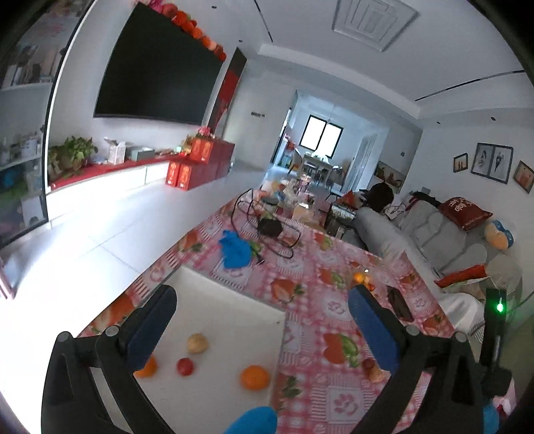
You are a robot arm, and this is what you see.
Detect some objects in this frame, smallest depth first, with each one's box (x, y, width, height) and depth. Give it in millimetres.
orange fruit: [134, 355, 24, 23]; 173 mm
red ball: [177, 358, 18, 19]; 196 mm
orange fruit: [241, 365, 29, 26]; 207 mm
white tray: [92, 266, 193, 168]; 301 mm
blue glove: [219, 230, 33, 38]; 485 mm
orange fruit: [353, 272, 13, 12]; 495 mm
red box: [166, 161, 15, 26]; 2134 mm
red box: [177, 163, 42, 27]; 2216 mm
red box: [189, 138, 46, 26]; 2397 mm
red box: [215, 161, 16, 18]; 3023 mm

